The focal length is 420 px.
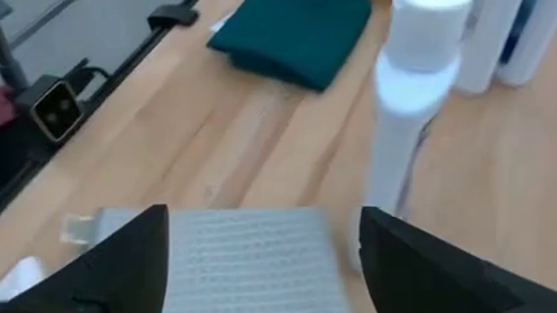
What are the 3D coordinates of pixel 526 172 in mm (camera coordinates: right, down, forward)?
(174, 11, 319)

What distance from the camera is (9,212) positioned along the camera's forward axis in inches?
13.00

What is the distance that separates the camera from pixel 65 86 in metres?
0.364

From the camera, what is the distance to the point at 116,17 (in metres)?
1.976

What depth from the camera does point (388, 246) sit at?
0.301ft

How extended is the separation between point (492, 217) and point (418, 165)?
0.195ft

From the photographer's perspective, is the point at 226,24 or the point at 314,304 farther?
the point at 226,24

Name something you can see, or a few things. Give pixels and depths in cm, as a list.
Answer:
- white bottle [414, 85]: 17.3 cm

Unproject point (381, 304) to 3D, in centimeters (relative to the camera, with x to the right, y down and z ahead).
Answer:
(2.2, 3.3, 9.6)

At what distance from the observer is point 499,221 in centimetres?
29.5

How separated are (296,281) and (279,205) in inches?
2.39

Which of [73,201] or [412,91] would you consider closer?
[412,91]

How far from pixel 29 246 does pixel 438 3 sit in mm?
319

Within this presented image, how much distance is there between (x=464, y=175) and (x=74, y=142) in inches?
12.98

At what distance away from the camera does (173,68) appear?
0.434m

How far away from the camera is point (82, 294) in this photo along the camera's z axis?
0.192ft

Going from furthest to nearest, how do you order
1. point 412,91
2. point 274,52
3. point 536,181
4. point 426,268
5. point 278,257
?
point 274,52, point 536,181, point 278,257, point 412,91, point 426,268

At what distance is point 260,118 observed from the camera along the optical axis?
375 millimetres
